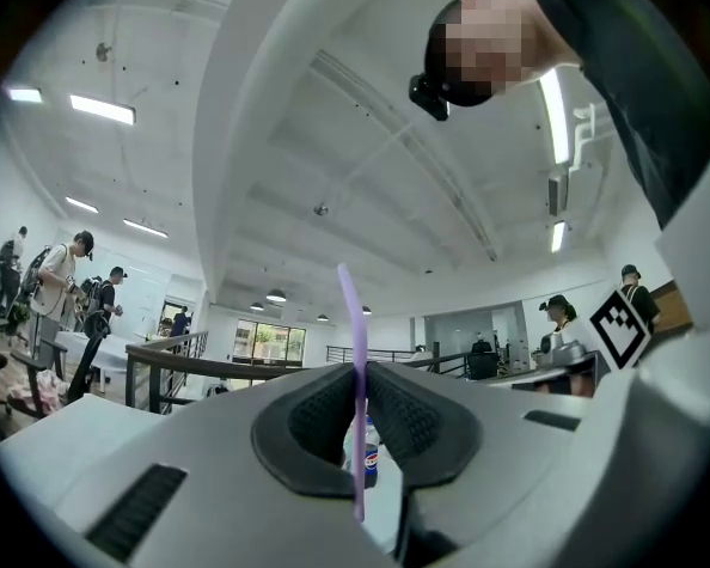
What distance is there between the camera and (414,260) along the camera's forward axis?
5.24 meters

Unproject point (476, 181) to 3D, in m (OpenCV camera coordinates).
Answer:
(1.935, -1.645, 2.298)

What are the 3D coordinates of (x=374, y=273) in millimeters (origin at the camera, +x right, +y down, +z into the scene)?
(691, -379, 6274)

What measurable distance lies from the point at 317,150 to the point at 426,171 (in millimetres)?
1571

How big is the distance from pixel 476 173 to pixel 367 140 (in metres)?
1.72

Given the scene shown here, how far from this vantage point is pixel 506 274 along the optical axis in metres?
4.24

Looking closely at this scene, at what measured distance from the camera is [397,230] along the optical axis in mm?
3930

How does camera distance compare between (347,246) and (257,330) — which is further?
(257,330)

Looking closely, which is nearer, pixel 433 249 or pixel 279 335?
pixel 433 249

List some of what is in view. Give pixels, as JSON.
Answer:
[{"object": "thin purple straw", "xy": [360, 347]}]

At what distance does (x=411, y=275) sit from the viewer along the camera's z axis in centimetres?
621.2

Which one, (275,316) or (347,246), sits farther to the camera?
(275,316)

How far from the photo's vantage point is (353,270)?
6164 mm

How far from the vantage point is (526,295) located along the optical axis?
12.266 ft

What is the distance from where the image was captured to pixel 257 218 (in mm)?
3675

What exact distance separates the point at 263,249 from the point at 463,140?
5.16 m

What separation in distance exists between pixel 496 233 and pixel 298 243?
16.346 feet

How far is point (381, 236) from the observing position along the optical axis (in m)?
4.23
